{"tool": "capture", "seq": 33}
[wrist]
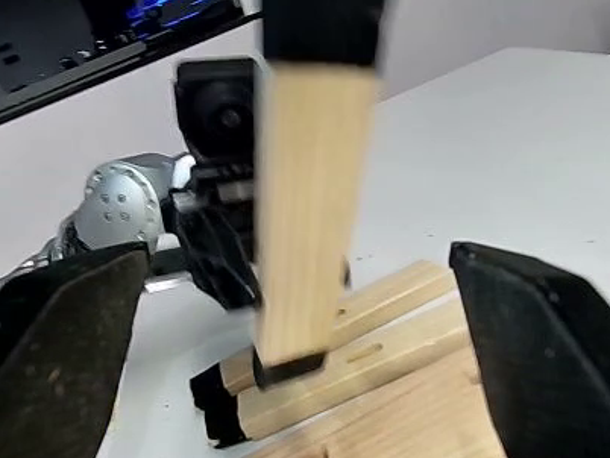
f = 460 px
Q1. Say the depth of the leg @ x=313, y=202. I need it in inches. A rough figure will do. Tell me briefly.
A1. Roughly 5 inches from the viewpoint.

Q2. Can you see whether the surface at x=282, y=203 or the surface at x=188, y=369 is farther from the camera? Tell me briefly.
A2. The surface at x=188, y=369, by depth.

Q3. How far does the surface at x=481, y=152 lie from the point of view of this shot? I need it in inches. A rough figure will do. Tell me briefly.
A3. Close to 23 inches.

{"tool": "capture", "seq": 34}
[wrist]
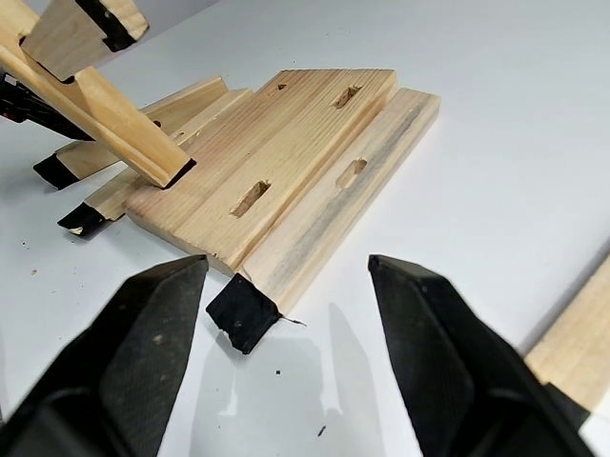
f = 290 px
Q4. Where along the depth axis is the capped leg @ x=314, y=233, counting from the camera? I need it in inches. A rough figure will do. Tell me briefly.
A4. Approximately 7 inches.

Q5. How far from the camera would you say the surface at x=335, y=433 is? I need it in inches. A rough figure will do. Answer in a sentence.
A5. Its depth is about 5 inches.

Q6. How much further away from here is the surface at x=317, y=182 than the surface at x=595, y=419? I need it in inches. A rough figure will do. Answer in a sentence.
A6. The gap is 4 inches.

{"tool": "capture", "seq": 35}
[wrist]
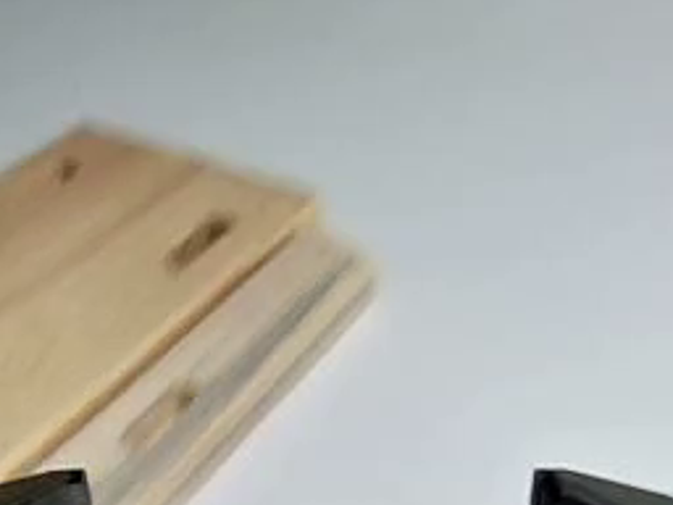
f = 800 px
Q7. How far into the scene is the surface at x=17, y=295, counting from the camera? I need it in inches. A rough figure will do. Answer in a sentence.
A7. Its depth is about 11 inches.

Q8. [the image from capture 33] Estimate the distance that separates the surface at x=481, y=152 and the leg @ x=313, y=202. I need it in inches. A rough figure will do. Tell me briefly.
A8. ~21 inches

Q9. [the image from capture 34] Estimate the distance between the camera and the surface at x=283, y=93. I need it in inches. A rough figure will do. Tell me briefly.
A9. Looks like 11 inches.

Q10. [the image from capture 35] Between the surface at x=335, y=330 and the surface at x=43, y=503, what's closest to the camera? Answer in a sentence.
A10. It looks like the surface at x=43, y=503 is nearer.

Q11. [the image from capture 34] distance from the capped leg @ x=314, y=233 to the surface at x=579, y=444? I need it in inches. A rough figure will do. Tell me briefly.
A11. Around 6 inches.

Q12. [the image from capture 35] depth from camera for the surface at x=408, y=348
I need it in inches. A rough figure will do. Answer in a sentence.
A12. It's 11 inches away.

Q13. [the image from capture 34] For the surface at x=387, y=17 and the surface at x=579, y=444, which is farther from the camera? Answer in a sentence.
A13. That would be the surface at x=387, y=17.

